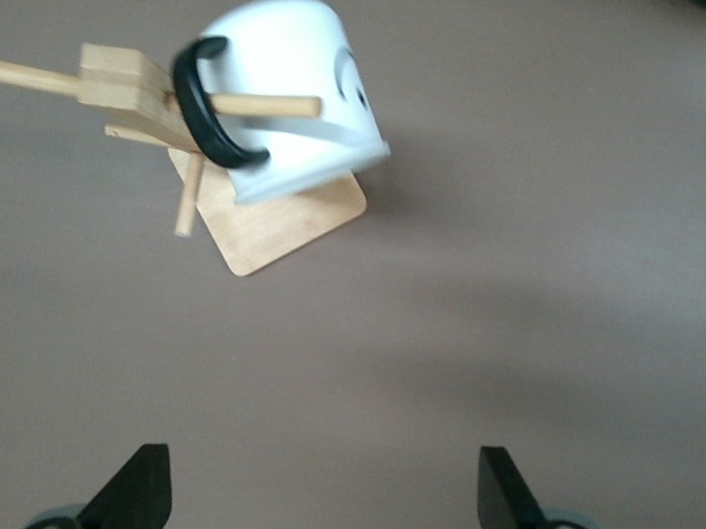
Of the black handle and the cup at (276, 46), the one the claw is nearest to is the black handle.
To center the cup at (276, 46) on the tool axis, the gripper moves 2.8 cm to the left and 16.2 cm up.
